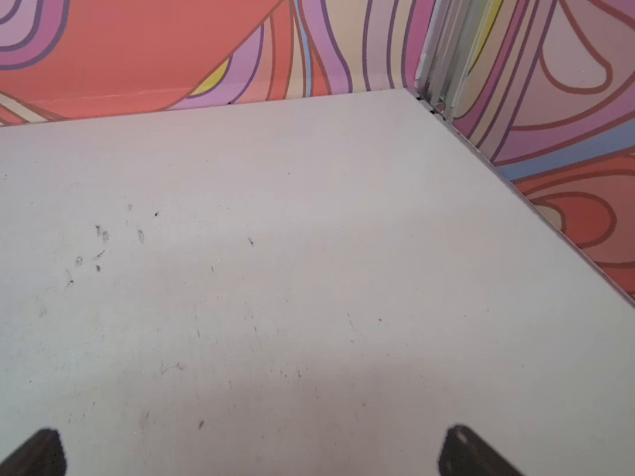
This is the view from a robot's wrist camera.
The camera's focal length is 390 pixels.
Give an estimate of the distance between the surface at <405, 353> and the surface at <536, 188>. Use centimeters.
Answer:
Roughly 25.4cm.
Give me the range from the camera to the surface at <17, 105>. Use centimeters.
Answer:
The surface at <17, 105> sits about 34.4cm away.
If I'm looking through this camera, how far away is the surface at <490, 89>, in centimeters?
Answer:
The depth is 42.5cm.
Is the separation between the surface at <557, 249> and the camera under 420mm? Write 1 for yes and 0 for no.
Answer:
1
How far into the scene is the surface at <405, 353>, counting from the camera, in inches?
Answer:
It's roughly 8.5in from the lens.
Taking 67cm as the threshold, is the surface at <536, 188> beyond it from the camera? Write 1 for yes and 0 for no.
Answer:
0
